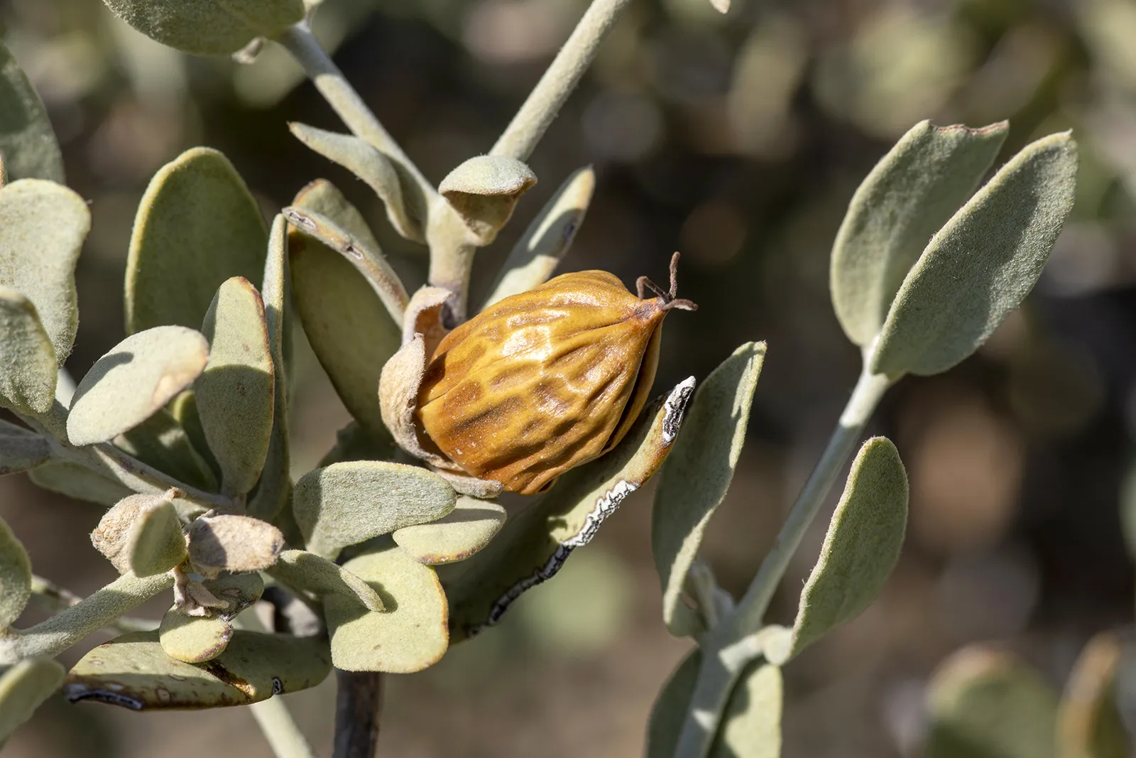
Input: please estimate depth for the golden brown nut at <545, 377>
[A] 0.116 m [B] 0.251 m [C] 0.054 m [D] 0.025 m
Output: A
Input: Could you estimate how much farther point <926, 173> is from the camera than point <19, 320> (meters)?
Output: 0.026 m
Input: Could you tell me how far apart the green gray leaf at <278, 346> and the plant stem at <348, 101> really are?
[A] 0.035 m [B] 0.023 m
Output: B
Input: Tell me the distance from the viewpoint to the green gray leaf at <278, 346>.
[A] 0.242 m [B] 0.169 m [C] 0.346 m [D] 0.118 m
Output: D
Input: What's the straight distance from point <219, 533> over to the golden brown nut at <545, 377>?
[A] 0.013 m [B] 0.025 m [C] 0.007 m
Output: B
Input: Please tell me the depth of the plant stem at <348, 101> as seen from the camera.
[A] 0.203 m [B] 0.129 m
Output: B
